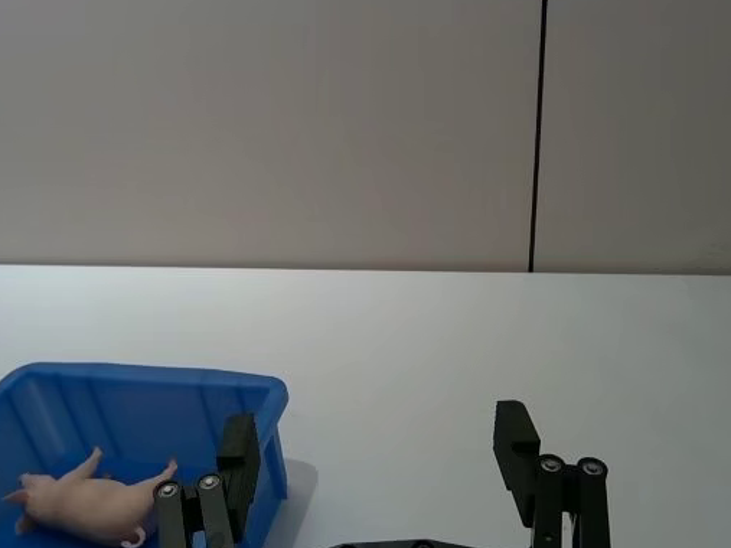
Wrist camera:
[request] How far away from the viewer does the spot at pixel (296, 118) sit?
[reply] About 0.531 meters.
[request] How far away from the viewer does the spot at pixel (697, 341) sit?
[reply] About 0.433 meters.
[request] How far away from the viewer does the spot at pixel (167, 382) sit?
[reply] About 0.325 meters.
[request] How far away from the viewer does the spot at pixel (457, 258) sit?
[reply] About 0.565 meters.
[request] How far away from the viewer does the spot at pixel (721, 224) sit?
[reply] About 0.500 meters.
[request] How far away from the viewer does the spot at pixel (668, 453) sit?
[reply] About 0.339 meters.
